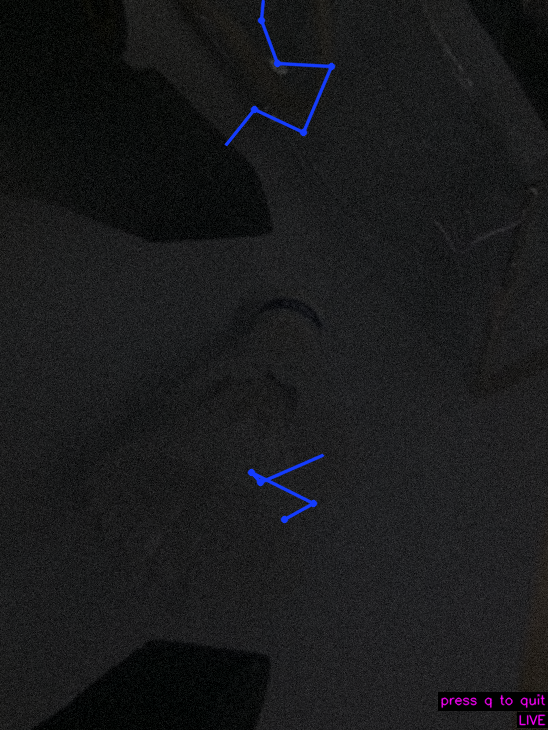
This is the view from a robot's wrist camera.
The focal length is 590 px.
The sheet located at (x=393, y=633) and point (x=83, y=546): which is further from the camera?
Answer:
The sheet located at (x=393, y=633)
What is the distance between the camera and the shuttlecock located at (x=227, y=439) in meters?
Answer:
0.161 metres
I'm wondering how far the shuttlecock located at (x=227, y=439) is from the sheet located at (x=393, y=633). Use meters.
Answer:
0.140 metres
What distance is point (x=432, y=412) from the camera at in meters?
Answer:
0.299 metres
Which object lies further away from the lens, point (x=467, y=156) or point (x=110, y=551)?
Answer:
Point (x=467, y=156)
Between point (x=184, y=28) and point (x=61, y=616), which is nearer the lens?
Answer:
Point (x=61, y=616)
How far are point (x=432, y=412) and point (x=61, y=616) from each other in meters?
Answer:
0.202 metres
